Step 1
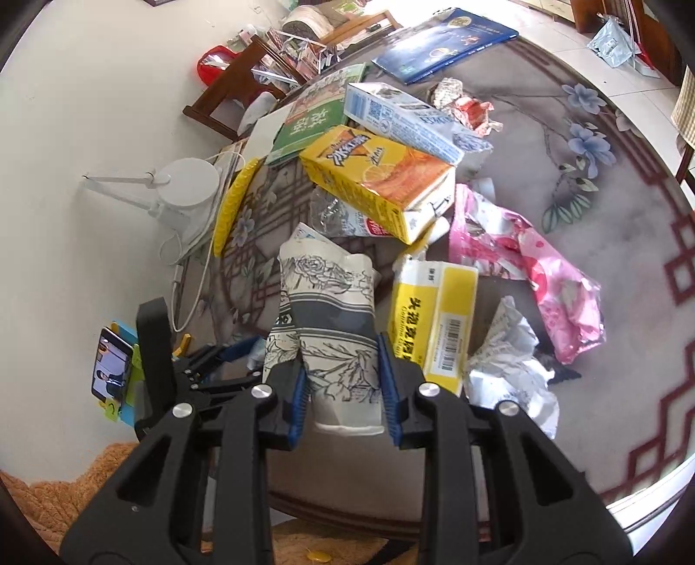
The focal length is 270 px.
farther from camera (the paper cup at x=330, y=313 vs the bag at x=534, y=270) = the bag
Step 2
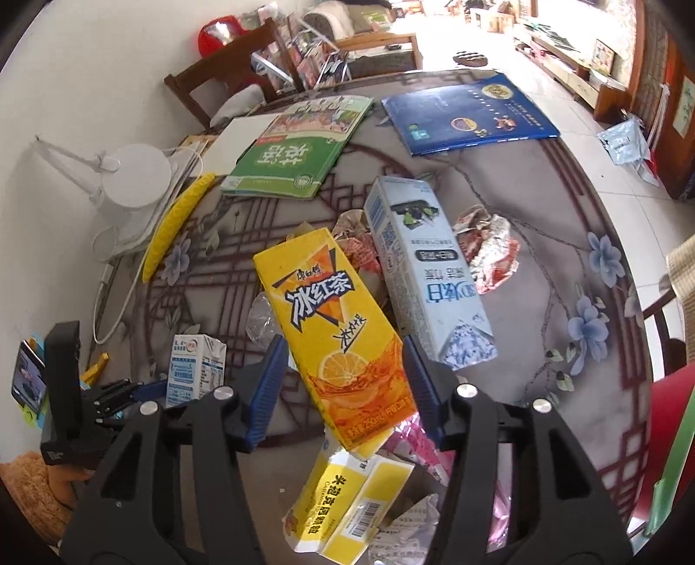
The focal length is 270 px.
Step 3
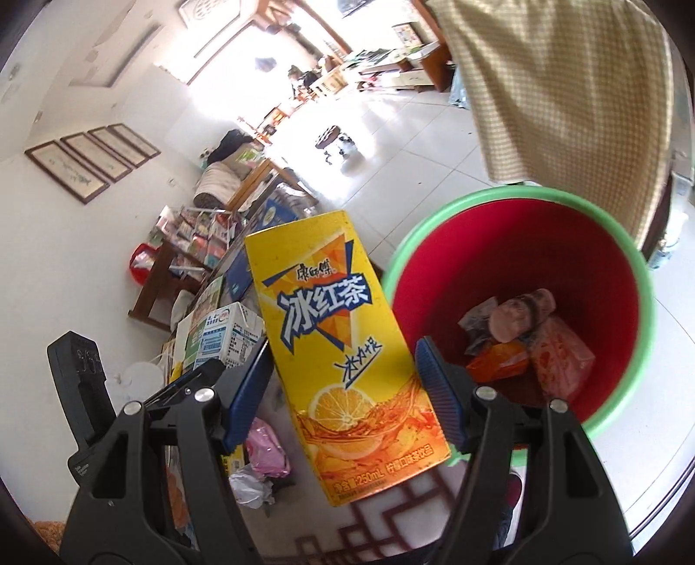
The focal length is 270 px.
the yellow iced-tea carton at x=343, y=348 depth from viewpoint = 10.8cm
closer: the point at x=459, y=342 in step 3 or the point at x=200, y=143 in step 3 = the point at x=459, y=342 in step 3
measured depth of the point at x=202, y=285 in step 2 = 31.6cm
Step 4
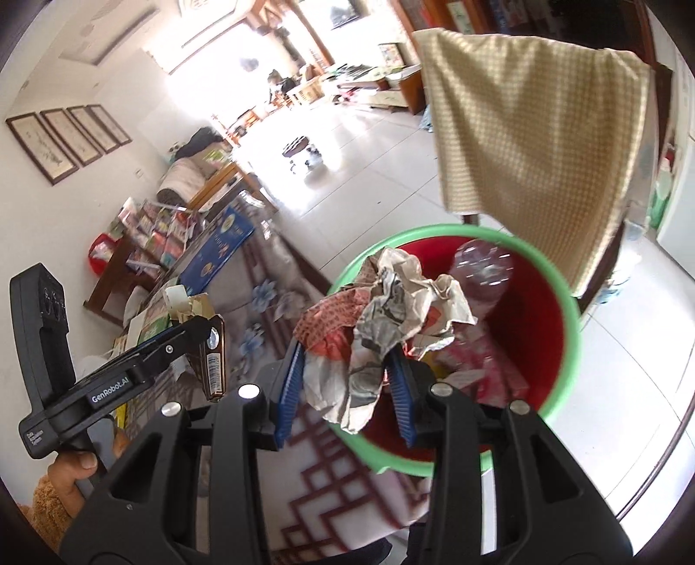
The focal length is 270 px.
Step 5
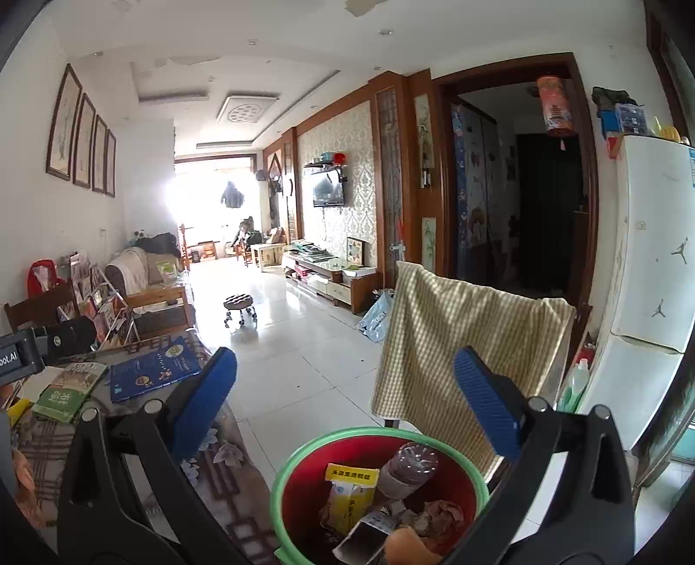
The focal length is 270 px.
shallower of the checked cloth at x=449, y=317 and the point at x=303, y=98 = the checked cloth at x=449, y=317
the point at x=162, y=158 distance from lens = 273.0cm
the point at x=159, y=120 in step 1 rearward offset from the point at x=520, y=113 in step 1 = 38.9cm
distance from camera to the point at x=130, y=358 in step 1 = 31.4cm
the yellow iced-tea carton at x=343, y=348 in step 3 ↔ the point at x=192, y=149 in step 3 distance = 398.3cm
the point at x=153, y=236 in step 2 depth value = 40.3cm
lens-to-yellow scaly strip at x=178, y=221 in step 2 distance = 38.2cm
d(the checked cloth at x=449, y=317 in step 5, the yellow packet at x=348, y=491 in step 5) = 36.6cm
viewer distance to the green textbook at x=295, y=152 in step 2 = 36.9cm
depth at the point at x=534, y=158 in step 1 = 19.7cm
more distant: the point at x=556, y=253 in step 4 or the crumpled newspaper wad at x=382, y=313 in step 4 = the point at x=556, y=253 in step 4
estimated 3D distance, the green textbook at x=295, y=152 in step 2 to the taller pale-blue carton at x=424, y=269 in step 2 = 29.8cm
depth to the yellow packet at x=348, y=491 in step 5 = 26.6cm
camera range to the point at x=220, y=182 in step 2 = 42.2cm
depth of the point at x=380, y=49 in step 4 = 207.3cm
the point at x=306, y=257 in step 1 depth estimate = 11.6cm
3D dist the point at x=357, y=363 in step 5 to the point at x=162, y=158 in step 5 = 346.5cm
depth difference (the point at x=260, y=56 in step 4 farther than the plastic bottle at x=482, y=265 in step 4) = 337.9cm
